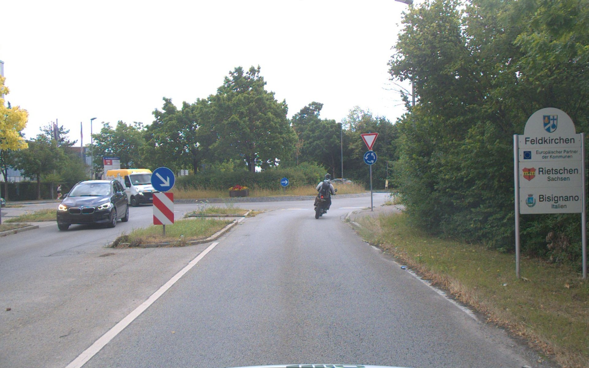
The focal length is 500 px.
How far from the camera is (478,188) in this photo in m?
10.7

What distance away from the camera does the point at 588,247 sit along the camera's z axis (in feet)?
28.3

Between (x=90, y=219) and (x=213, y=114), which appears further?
(x=213, y=114)

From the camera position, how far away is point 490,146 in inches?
376

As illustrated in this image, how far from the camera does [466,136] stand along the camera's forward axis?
10.9 meters

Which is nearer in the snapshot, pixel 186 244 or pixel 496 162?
pixel 496 162

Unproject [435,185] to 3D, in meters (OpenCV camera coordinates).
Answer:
(3.59, 0.11, 13.03)

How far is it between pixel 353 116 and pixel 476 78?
185ft

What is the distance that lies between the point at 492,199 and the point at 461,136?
7.11 ft

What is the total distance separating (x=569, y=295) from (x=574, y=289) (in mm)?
440

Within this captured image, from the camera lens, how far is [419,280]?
7.79m

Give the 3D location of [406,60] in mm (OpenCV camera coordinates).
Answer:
(2643, -2843, 12224)

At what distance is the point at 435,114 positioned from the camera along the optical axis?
11.9 meters

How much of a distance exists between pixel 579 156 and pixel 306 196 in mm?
27675

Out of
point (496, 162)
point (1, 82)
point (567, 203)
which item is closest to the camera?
point (567, 203)

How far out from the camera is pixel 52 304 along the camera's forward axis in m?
6.18

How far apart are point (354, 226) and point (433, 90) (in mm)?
5494

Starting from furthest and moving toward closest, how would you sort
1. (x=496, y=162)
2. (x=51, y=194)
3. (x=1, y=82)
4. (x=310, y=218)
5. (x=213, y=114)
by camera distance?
(x=51, y=194), (x=213, y=114), (x=310, y=218), (x=1, y=82), (x=496, y=162)

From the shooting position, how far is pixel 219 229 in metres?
15.0

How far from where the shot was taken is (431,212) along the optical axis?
12709 millimetres

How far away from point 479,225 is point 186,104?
3514 cm

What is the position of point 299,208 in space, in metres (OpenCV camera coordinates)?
(0.03, 1.44, 26.77)

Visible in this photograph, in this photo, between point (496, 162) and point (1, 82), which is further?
point (1, 82)
